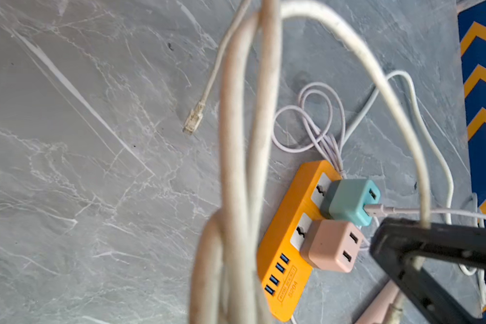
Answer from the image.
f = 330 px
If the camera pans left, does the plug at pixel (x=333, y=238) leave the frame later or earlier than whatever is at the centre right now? Earlier
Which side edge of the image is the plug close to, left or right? Right
